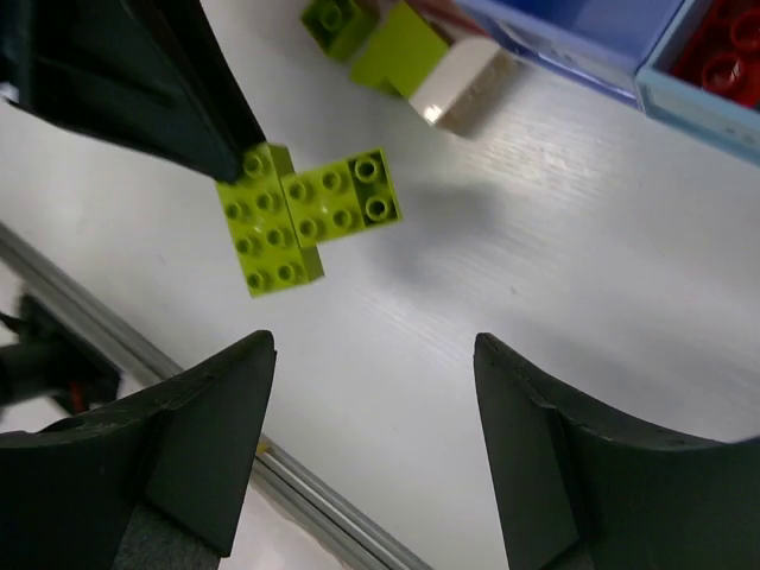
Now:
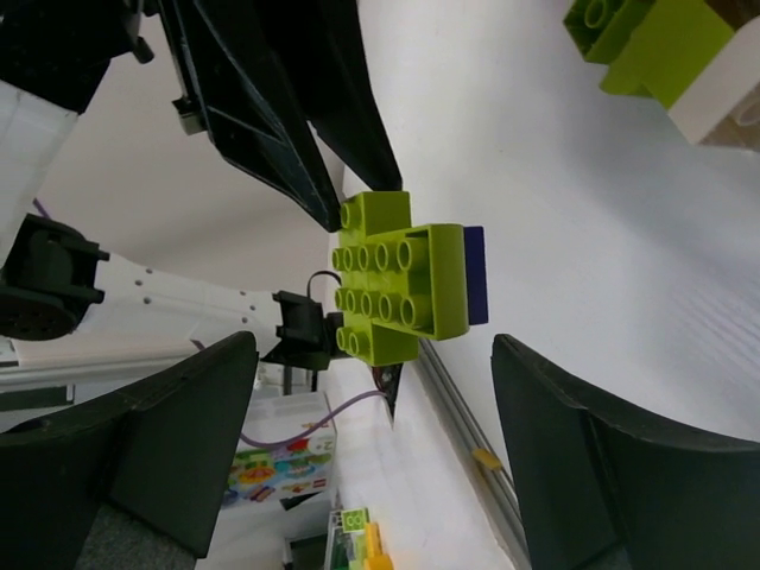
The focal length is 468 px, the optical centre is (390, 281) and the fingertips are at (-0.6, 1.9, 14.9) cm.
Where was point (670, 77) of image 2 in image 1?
[407, 75]
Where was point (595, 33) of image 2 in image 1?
[332, 35]
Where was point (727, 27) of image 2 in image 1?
[443, 45]
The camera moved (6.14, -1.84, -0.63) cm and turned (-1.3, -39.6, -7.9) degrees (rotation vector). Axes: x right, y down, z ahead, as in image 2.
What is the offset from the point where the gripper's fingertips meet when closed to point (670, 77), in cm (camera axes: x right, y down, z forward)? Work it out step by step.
Match in image 1: (407, 75)
Lens distortion: small
Without the rotation = (407, 75) rotated by (1.3, 39.6, 7.9) degrees = (857, 16)
Parallax in x = 857 - 670 = 187 px
Pixels from centre = 857 - 390 = 467 px
Depth = (focal length * move right - pixels from centre * move ahead) / parallax = (468 * 6.14 - 467 * (-0.63)) / 187 = (2873.52 - (-294.21)) / 187 = 3167.73 / 187 = 16.9 cm
Right of the camera ~ 10.3 cm
Down from the camera ~ -7.5 cm
Offset = (right, down, depth) - fingertips = (10.3, -7.5, 16.9) - (-0.6, 1.9, 14.9) = (10.9, -9.4, 2.0) cm
Between the fingers? no
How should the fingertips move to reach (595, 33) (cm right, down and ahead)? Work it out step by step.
Match in image 1: (332, 35)
Lens distortion: small
Without the rotation = (332, 35) rotated by (1.3, 39.6, 7.9) degrees = (738, -14)
Parallax in x = 738 - 595 = 143 px
Pixels from centre = 738 - 390 = 348 px
Depth = (focal length * move right - pixels from centre * move ahead) / parallax = (468 * 6.14 - 348 * (-0.63)) / 143 = (2873.52 - (-219.24)) / 143 = 3092.76 / 143 = 21.6 cm
Right of the camera ~ 9.6 cm
Down from the camera ~ -11.6 cm
Offset = (right, down, depth) - fingertips = (9.6, -11.6, 21.6) - (-0.6, 1.9, 14.9) = (10.2, -13.5, 6.7) cm
Between the fingers? no
